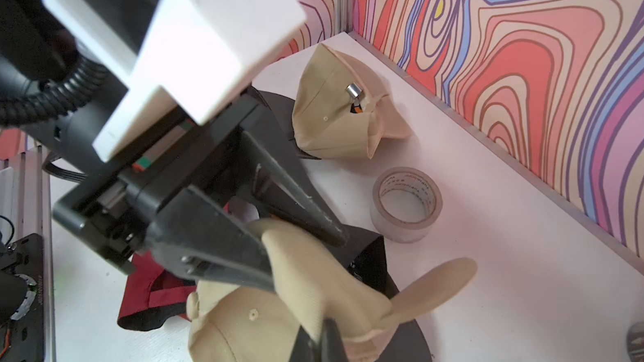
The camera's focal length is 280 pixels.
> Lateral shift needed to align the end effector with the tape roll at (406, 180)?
right by 13.2 centimetres
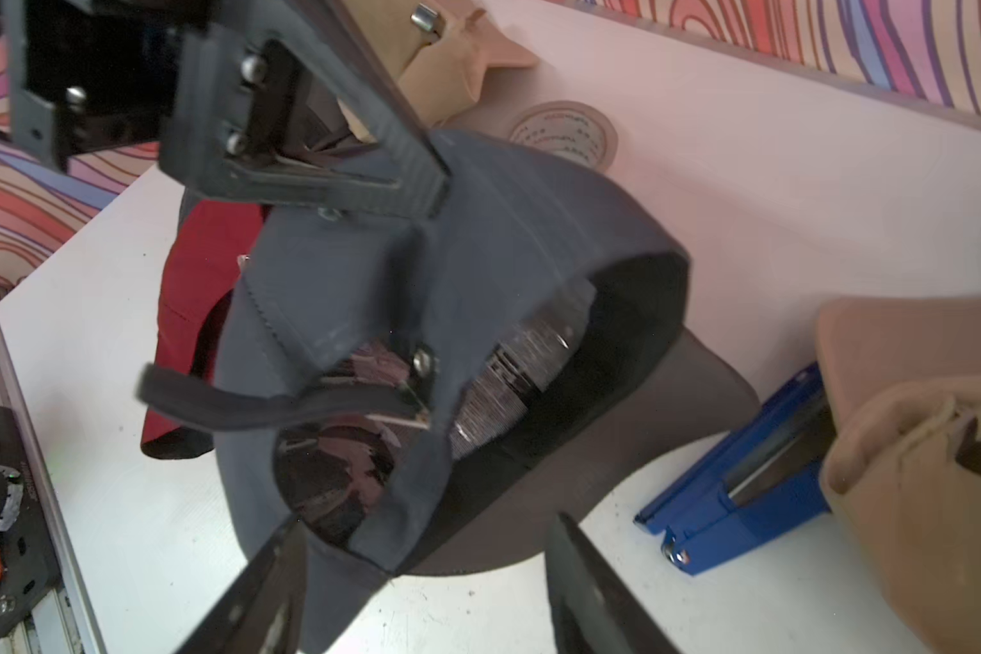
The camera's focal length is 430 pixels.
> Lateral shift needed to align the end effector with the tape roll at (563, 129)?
right by 11.9 centimetres
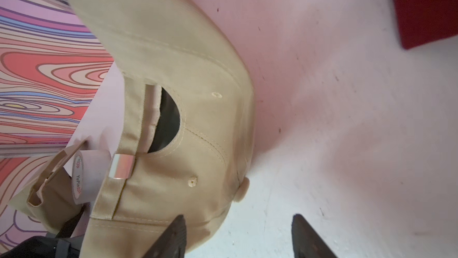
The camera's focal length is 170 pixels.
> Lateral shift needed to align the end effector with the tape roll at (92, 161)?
left by 29.1 centimetres
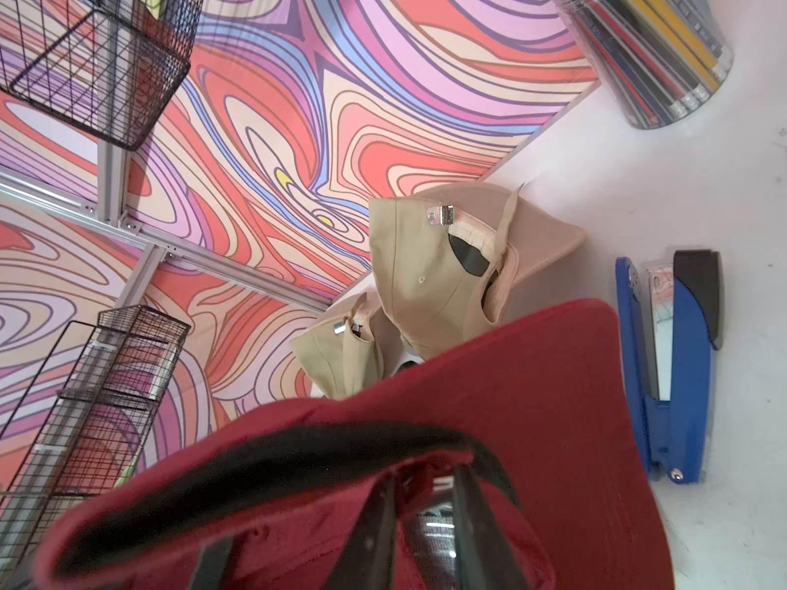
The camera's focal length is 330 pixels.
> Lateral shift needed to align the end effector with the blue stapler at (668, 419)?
right by 15.6 centimetres
